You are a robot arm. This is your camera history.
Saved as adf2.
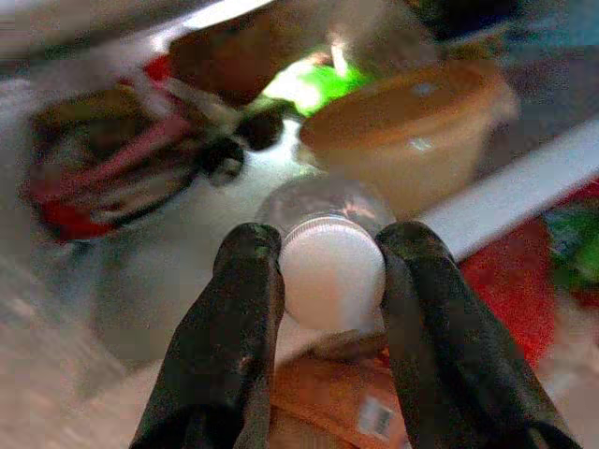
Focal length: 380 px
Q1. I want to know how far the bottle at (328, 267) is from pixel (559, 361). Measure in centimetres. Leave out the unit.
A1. 29.1

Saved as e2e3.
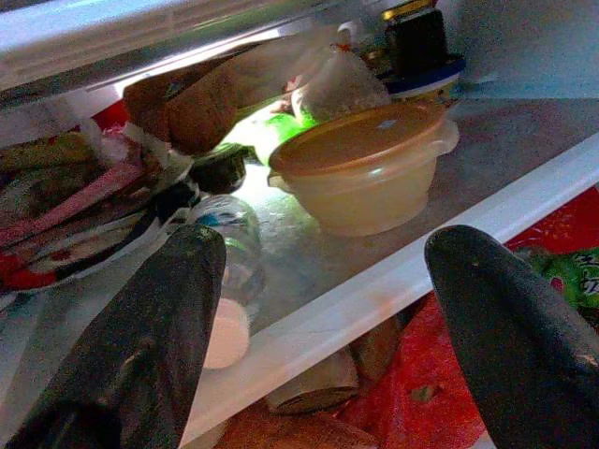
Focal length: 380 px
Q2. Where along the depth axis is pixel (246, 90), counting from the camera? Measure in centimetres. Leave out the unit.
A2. 40.7

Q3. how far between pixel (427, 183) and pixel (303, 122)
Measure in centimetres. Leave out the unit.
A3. 22.4

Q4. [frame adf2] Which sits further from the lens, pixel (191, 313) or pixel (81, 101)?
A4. pixel (81, 101)

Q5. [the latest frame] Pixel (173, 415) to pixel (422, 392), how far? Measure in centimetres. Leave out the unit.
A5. 26.2

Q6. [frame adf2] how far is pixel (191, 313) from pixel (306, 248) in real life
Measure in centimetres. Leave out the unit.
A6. 3.0

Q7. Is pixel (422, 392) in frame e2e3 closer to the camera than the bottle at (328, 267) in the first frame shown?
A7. No

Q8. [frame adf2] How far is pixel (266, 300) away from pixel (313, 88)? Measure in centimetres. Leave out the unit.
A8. 41.1

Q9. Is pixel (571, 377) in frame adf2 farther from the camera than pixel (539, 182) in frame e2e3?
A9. Yes

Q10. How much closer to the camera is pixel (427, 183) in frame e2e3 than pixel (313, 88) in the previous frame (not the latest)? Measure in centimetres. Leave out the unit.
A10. 18.4

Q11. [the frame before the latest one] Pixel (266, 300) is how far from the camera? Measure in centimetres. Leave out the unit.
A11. 6.9

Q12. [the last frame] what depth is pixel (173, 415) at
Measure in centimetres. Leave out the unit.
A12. 6.6

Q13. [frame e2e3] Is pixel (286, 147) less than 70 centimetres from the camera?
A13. Yes

